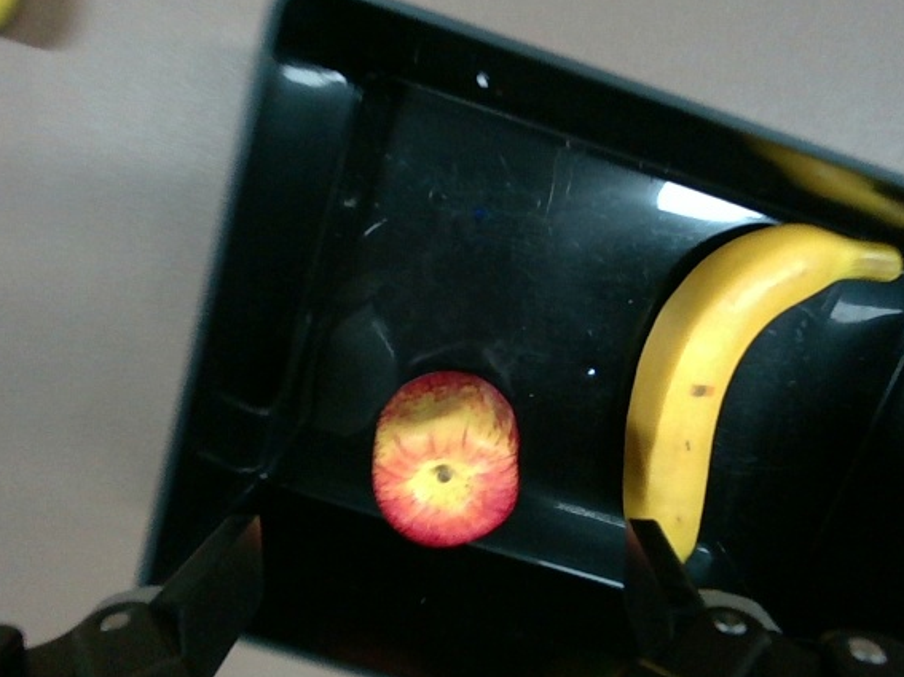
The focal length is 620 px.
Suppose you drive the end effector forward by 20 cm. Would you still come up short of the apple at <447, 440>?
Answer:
no
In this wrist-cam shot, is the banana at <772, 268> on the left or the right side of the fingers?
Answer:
right
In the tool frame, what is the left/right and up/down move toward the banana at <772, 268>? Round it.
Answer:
5 in right, 3 in up
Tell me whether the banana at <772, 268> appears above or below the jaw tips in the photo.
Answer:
above
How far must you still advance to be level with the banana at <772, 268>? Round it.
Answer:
4 in
